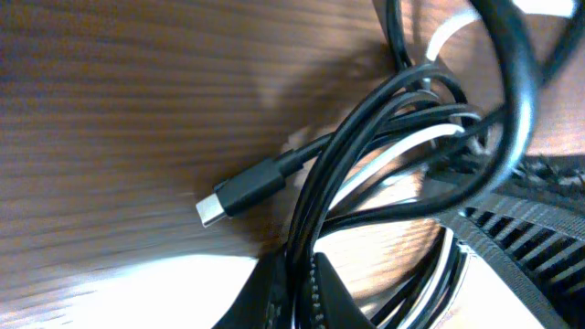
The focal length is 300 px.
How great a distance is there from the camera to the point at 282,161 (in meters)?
0.089

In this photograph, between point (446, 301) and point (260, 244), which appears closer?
point (260, 244)

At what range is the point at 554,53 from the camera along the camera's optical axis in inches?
5.47

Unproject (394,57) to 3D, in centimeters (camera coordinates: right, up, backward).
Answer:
(3.3, 3.5, -9.7)

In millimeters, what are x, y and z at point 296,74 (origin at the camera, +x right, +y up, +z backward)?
(1, 26, -85)

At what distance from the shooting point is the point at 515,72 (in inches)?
2.12

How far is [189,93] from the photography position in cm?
7.4

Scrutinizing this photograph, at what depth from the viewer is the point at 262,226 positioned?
0.099 m

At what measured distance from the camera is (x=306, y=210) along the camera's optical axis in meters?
0.092

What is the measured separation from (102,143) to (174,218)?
2.7cm

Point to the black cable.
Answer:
(356, 145)

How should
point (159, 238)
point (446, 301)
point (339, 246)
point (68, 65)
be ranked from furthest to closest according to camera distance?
point (446, 301) > point (339, 246) > point (159, 238) > point (68, 65)

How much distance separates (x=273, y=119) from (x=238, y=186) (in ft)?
0.073

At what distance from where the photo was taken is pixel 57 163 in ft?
0.218

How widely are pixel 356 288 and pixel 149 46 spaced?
12.4cm

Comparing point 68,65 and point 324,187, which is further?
point 324,187

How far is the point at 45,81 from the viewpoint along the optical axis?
6.0cm
